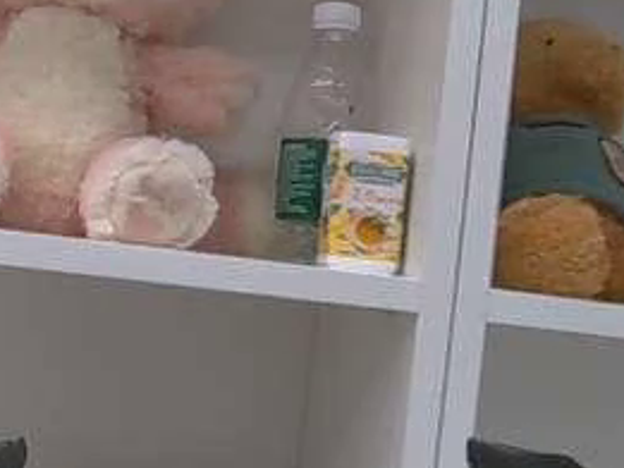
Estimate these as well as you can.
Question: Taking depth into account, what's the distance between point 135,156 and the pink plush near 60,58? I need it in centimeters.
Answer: 11.3 centimeters

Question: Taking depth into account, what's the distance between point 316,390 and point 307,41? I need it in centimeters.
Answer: 27.1 centimeters

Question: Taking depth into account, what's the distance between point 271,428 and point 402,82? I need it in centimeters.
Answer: 29.6 centimeters

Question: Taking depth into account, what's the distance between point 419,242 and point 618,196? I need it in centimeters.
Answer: 20.6 centimeters

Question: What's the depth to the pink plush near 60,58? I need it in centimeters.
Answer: 57.1 centimeters

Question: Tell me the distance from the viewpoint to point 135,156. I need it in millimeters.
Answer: 503 millimeters

